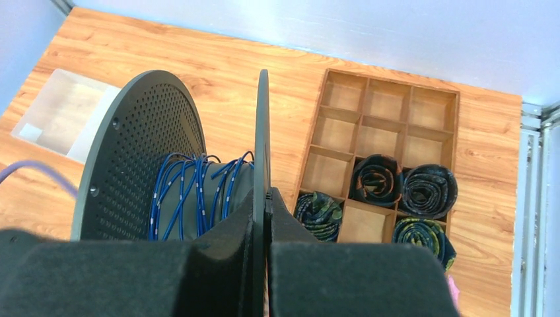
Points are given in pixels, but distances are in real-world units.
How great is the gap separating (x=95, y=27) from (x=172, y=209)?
800 mm

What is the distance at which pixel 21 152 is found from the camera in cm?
62.6

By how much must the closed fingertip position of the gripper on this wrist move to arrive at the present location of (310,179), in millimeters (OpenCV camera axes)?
(69, 26, 401)

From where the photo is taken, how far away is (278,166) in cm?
56.9

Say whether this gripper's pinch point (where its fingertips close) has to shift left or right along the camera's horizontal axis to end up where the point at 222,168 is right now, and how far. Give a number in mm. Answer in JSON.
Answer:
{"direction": "left", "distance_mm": 26}

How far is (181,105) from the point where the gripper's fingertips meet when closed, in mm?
84

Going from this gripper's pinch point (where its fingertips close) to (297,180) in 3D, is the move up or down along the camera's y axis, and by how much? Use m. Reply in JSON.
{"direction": "down", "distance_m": 0.027}

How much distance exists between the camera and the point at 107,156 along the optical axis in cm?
11.4

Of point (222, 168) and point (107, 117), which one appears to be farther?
point (222, 168)

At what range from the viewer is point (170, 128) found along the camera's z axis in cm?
16.8

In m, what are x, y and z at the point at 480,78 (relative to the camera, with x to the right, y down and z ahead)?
(0.410, -0.158, 0.568)

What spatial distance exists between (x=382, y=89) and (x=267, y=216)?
1.813 ft

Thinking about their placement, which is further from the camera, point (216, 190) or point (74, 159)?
point (74, 159)

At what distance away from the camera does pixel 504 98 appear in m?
0.58

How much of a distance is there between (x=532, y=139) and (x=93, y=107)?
0.94 m

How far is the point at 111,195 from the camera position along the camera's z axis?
0.382 ft

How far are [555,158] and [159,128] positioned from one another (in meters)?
0.73

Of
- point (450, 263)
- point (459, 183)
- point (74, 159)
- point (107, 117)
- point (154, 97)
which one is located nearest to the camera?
point (107, 117)

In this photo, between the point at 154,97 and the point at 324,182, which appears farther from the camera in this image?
the point at 324,182

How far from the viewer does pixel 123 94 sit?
0.13 metres

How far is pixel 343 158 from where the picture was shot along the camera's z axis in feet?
1.80

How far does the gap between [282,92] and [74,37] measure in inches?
22.44

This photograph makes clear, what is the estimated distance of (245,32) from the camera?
0.66 m

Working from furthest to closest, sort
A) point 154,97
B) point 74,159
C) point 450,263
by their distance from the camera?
point 74,159 > point 450,263 > point 154,97

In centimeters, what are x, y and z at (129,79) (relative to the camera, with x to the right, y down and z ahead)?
(-35.1, -18.2, 66.9)

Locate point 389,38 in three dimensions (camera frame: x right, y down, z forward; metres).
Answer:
(0.219, -0.229, 0.549)

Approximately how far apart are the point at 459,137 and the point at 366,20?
293 mm
